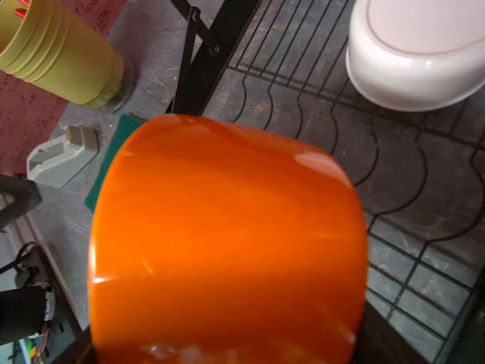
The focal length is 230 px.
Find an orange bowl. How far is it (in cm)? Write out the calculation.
Pixel: (228, 243)
Edge pixels: (90, 245), (366, 245)
Size in pixels = 366 - 90 = 276 px
True size ~ 7.7 cm
Distance from the camera = focal length * true size / size in pixels = 230 * 7.7 / 276 = 6.4 cm
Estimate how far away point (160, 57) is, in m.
0.39
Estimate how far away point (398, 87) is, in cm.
17.5
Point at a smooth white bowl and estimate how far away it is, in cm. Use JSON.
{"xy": [441, 16], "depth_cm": 15.2}
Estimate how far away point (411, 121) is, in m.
0.19
